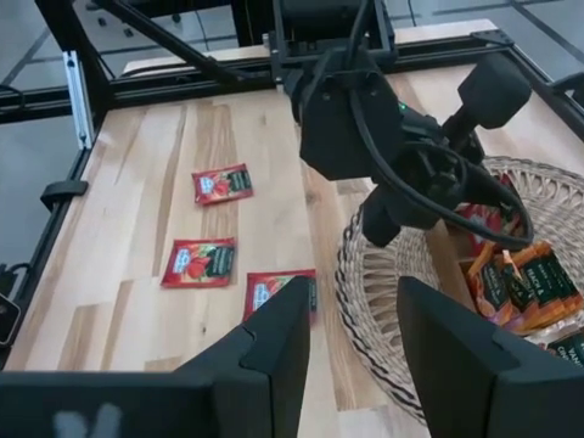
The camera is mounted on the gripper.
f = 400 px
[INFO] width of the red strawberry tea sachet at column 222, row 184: 7.3 cm.
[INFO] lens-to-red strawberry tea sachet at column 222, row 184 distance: 53.9 cm.
